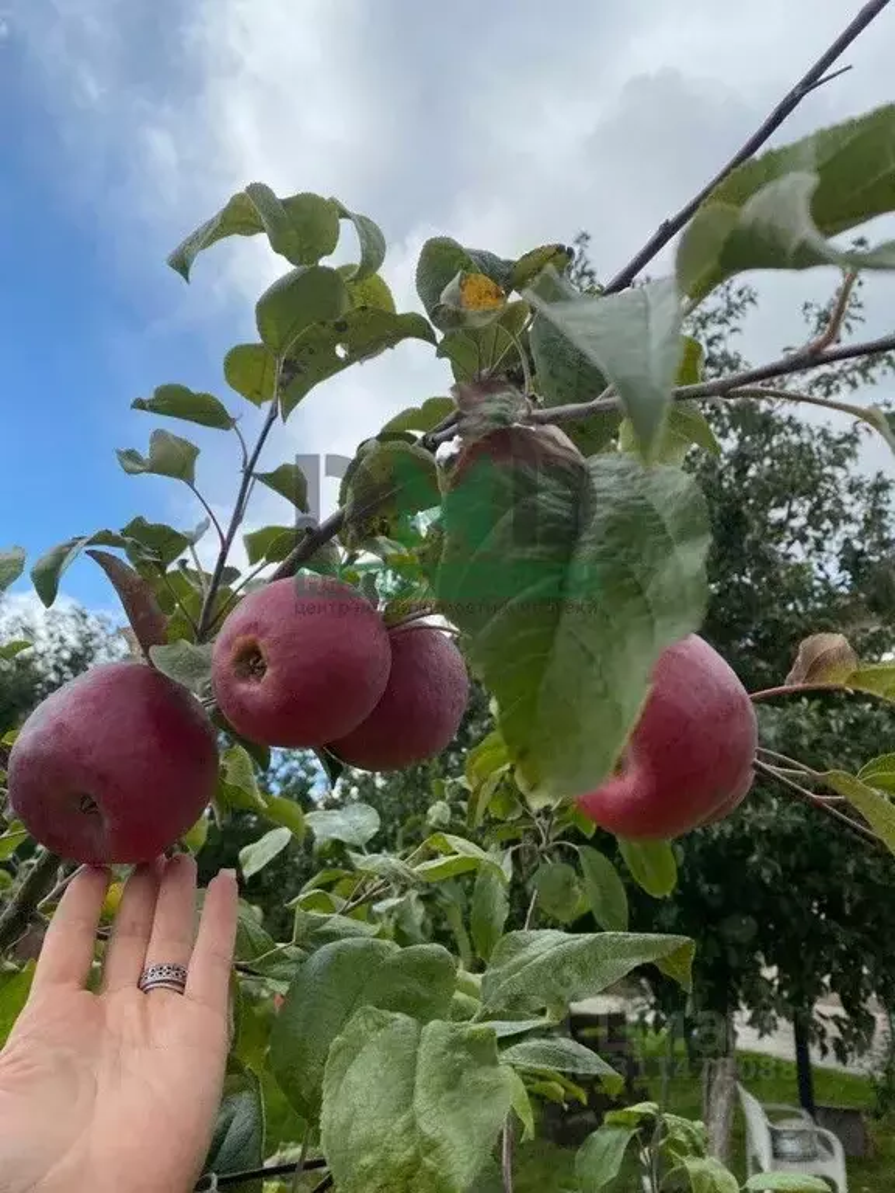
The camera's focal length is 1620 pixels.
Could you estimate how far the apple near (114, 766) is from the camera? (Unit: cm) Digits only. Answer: 60
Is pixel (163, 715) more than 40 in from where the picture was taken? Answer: No
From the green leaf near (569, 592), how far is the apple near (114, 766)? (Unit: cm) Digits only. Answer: 21
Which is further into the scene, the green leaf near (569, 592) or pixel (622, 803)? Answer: pixel (622, 803)
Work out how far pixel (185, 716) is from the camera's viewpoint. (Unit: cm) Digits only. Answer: 62
